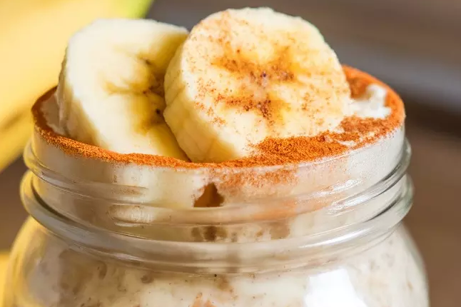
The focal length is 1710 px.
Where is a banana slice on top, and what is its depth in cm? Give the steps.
Position in the image: (251, 83)
Endpoints: (167, 103), (339, 63)
Span in pixels = √((339 - 167)² + (103 - 63)²) = 177 px
Actual span ≈ 3.3 cm
Distance = focal length × actual span / span in pixels = 1710 × 3.3 / 177 = 31.9 cm
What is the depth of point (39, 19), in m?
0.432
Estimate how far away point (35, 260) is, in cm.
33.2
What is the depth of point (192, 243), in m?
0.306
